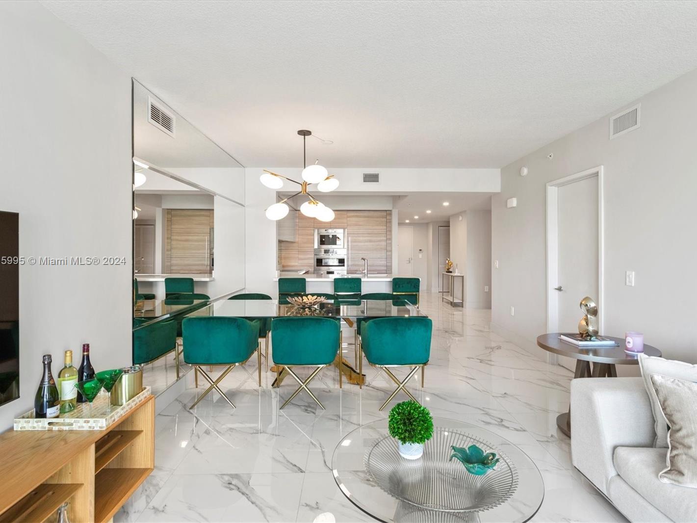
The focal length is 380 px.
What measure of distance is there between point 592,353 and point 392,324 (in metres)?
1.46

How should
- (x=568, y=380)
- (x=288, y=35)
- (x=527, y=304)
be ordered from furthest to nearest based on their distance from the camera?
(x=527, y=304) → (x=568, y=380) → (x=288, y=35)

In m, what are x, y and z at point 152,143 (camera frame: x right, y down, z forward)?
(-1.65, -1.00, 3.24)

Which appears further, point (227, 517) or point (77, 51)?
point (77, 51)

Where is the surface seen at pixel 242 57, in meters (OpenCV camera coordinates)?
(-0.72, -1.39, 2.59)

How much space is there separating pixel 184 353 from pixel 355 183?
3.76 m

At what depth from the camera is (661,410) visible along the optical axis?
1.75 metres

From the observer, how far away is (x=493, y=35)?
2267 millimetres

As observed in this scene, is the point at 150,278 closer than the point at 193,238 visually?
Yes

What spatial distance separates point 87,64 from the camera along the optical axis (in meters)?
2.42

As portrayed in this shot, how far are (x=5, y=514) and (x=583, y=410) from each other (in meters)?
2.74

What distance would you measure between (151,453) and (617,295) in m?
3.91

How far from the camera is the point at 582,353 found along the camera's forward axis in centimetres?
249

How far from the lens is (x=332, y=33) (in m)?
2.27

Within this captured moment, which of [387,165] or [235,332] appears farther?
[387,165]

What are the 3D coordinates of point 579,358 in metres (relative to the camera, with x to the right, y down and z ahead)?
(1.56, 0.65, 2.50)

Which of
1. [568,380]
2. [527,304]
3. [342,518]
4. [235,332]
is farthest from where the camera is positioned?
[527,304]

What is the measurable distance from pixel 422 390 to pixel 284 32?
3223mm

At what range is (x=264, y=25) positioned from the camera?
7.27ft

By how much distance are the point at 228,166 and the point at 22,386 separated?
153 inches

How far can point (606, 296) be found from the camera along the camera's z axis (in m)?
3.57

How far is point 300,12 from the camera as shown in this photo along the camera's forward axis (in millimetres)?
2084

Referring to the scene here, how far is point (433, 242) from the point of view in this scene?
1212cm
